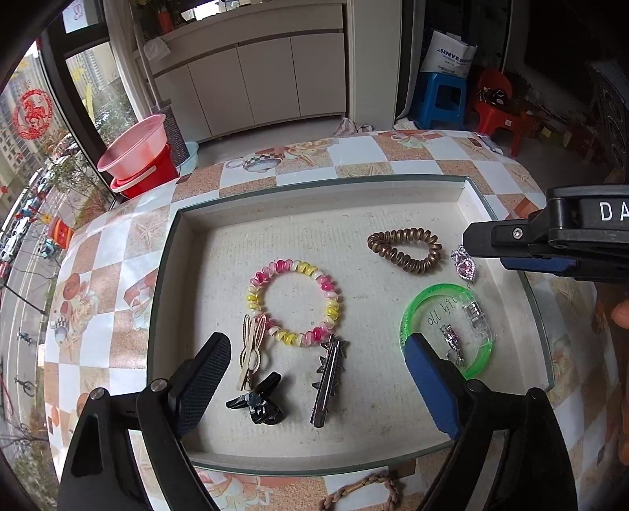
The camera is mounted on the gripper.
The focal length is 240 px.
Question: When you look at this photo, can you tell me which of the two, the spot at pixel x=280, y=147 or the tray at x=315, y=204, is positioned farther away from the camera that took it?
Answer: The spot at pixel x=280, y=147

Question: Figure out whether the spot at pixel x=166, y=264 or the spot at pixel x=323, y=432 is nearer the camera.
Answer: The spot at pixel x=323, y=432

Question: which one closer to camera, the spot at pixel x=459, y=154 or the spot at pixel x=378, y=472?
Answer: The spot at pixel x=378, y=472

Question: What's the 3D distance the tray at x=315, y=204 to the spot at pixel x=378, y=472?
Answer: 225 mm

